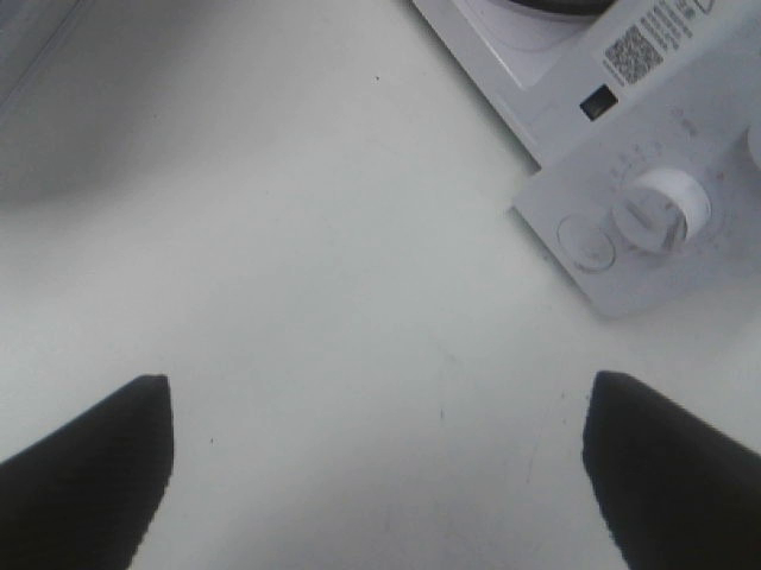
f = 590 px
measured depth of the round button at 587,246 = 33.1 cm
width of the round button at 587,246 = 3.6 cm
the round white dial at 661,210 grip opening = 4.0 cm
the round white dial at 661,210 depth (from camera) = 25.9 cm
